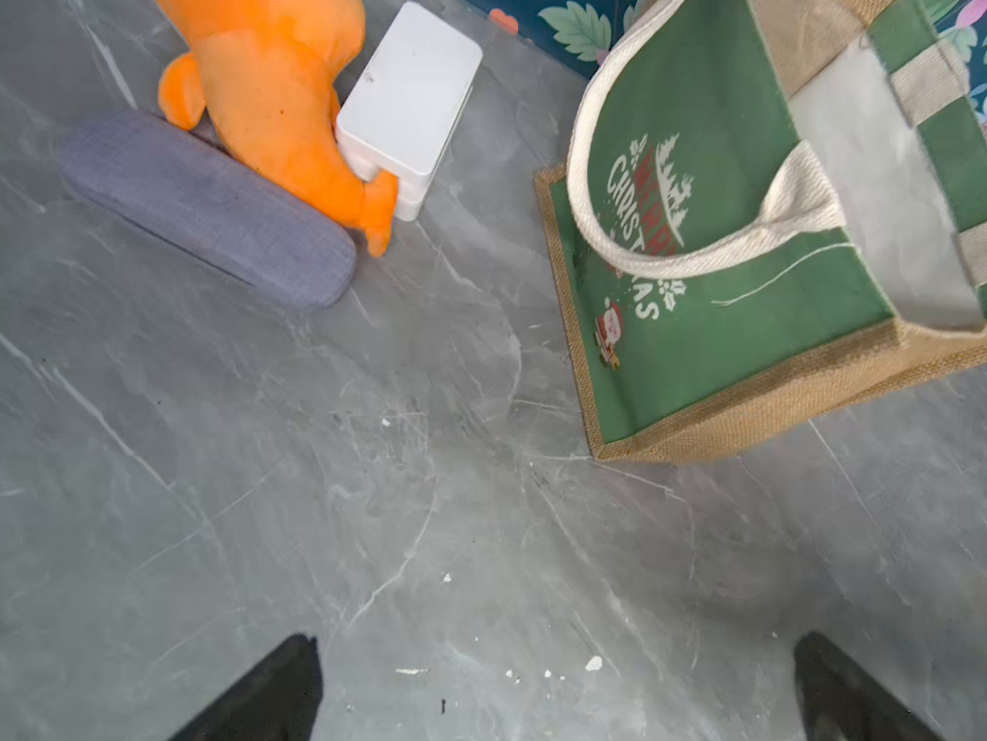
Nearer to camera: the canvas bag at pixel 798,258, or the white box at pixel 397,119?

Closer: the canvas bag

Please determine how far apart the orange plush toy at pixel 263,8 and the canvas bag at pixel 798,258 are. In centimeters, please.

Best guess: 34 centimeters.

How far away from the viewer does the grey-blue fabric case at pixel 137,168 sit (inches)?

Around 11 inches.

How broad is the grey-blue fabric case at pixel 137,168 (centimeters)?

I'd say 6 centimeters.

